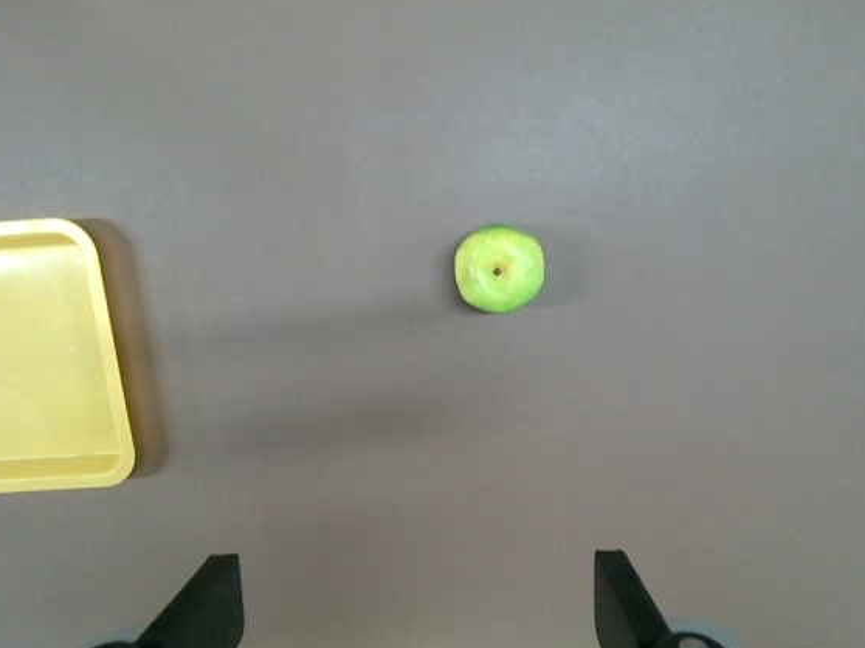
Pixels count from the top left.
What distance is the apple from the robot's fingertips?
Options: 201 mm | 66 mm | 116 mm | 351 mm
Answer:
351 mm
